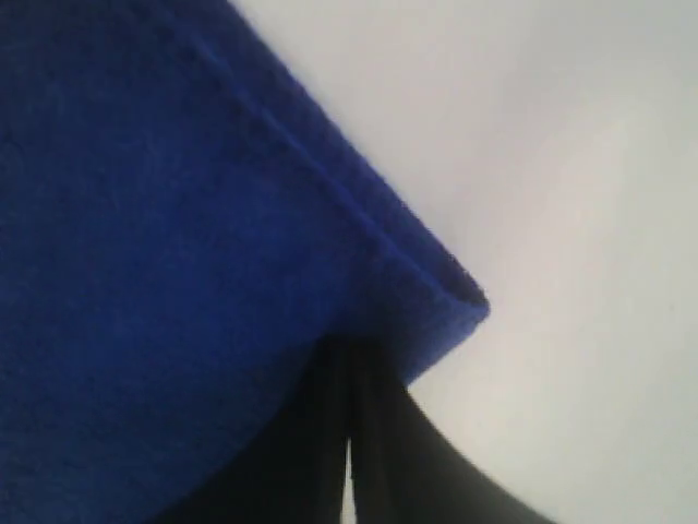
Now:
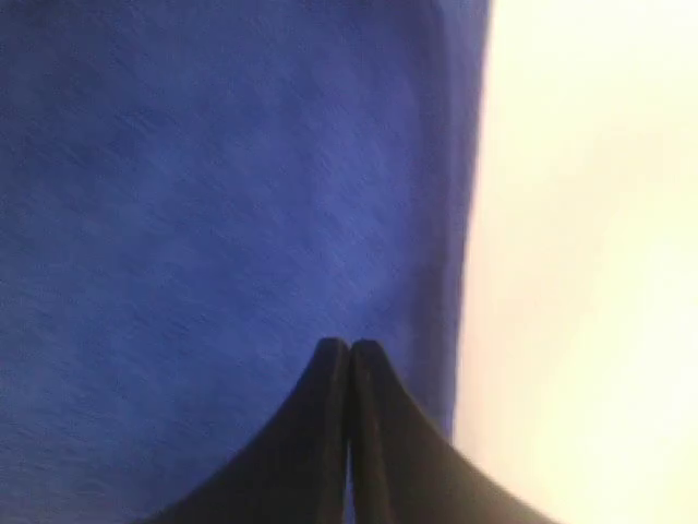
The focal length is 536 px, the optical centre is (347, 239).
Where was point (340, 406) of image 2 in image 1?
on the gripper
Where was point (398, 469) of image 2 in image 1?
on the gripper
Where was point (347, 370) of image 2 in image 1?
on the gripper
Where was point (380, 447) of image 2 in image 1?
on the gripper
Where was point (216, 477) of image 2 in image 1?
on the gripper
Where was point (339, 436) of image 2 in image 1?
on the gripper
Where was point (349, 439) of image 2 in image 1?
on the gripper
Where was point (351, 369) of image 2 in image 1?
on the gripper
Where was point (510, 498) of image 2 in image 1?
on the gripper
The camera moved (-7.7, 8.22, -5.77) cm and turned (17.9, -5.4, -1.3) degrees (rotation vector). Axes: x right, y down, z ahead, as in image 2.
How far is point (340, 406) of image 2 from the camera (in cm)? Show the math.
Same point in image 1: it moves with the camera, so can't triangulate
Depth ≈ 8.9 cm
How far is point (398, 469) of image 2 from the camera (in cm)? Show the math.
Same point in image 1: it moves with the camera, so can't triangulate
Depth ≈ 7.0 cm
